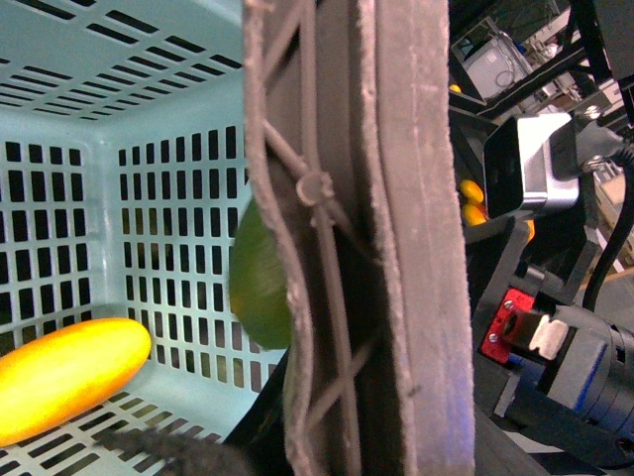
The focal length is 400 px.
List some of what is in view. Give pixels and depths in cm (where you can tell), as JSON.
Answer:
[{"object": "mango", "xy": [64, 372], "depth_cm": 25.3}, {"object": "avocado", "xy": [260, 273]}]

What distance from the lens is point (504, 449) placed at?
76 millimetres

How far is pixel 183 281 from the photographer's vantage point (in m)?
0.31

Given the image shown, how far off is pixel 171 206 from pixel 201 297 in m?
0.07

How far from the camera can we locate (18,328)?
28.0 centimetres

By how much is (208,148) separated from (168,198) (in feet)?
0.18

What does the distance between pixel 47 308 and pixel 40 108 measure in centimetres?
14.6

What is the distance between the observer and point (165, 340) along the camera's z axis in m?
0.33

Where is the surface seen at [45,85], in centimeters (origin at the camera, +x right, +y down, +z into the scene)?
(-15.6, -9.1, 22.5)

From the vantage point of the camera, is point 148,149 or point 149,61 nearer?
point 149,61

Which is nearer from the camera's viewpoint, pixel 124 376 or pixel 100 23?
pixel 100 23

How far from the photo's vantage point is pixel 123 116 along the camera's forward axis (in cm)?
29.4

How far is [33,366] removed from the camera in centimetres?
24.6

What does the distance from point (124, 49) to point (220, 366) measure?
0.729 ft

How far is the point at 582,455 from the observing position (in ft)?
0.53

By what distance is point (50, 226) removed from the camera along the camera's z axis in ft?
0.96

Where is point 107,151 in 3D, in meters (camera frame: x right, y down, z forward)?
(-0.170, -0.075, 0.318)
